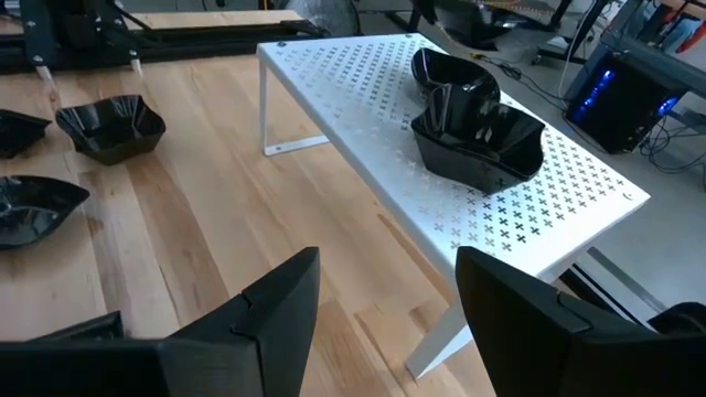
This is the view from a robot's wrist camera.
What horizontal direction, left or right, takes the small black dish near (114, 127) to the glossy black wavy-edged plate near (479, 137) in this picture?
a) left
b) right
b

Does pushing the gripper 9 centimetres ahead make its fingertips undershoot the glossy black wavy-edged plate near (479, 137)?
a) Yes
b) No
a

